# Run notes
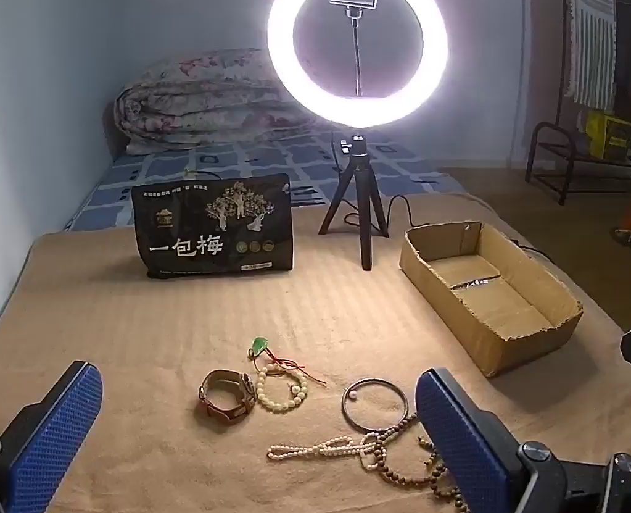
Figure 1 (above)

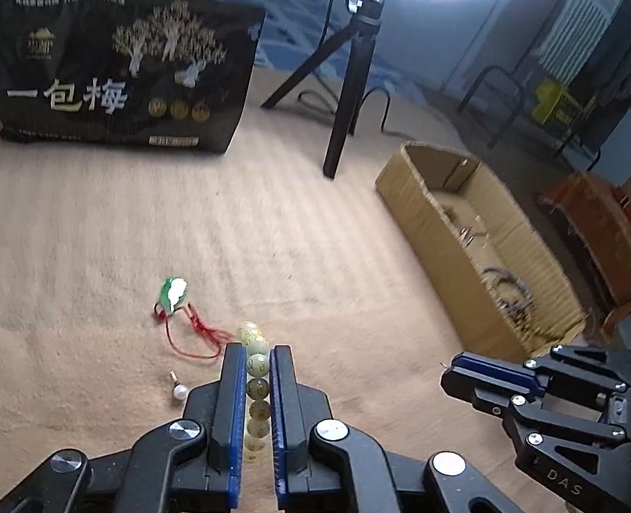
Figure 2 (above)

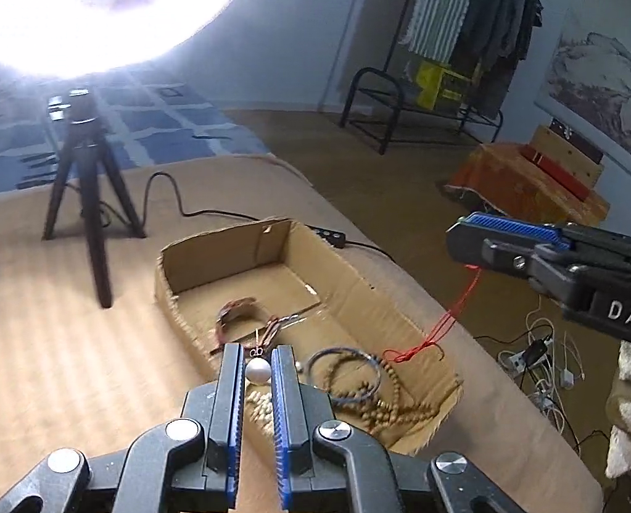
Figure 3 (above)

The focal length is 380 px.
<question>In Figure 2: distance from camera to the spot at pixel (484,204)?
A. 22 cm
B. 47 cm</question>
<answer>B.</answer>
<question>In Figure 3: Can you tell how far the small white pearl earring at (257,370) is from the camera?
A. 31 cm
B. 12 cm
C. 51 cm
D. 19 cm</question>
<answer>B.</answer>
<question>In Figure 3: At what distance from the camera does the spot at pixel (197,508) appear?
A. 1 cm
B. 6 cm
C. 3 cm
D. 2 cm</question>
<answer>B.</answer>
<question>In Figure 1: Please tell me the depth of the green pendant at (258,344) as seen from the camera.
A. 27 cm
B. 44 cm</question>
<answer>B.</answer>
